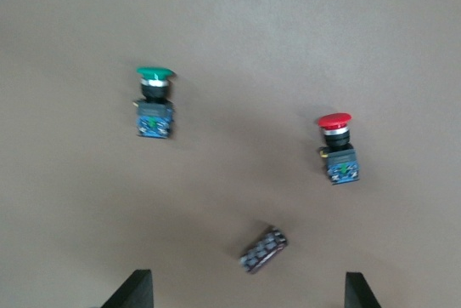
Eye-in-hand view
sideways and up-down end effector shift to the red button:
right 80 millimetres, up 79 millimetres
gripper advance to level with the red button:
209 millimetres
